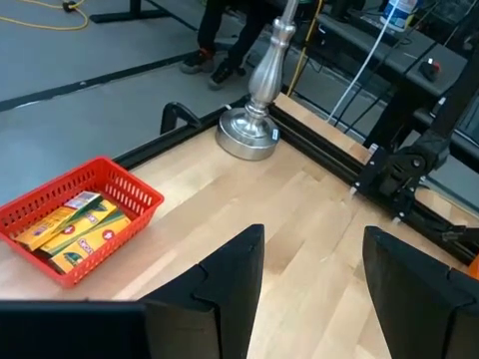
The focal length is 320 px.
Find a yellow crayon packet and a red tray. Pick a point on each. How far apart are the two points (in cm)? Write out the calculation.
Yellow crayon packet: pixel (83, 224), depth ≈ 40.6 cm
Red tray: pixel (101, 178), depth ≈ 45.2 cm
Offset across the image ≈ 6.0 cm
Depth offset = 45.2 − 40.6 = 4.6 cm
Total distance = √(offset across the image² + depth offset²) = √(6.0² + 4.6²) = 7.6 cm
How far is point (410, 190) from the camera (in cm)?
70.6
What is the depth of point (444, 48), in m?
1.33
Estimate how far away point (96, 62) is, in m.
2.20
